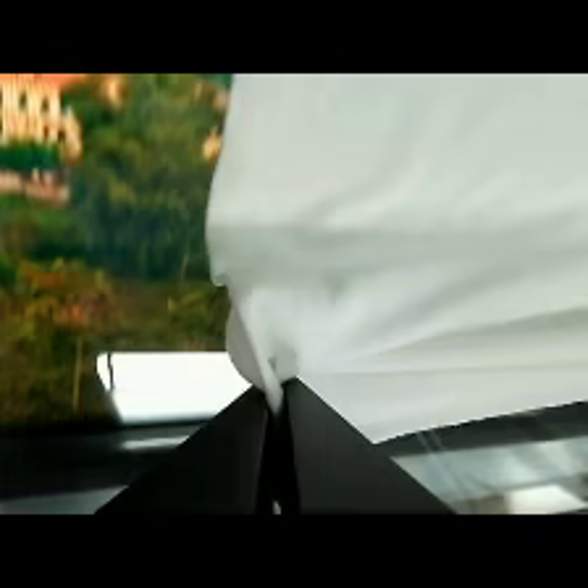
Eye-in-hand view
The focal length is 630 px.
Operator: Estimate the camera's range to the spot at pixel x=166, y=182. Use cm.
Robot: about 21cm
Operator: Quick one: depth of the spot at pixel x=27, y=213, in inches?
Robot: about 8in
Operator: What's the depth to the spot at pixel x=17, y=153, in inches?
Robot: about 8in
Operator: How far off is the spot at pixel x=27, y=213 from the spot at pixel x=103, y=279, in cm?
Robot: about 4cm
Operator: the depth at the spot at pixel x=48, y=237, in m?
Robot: about 0.21m
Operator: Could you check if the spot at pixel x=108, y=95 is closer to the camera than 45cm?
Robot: yes
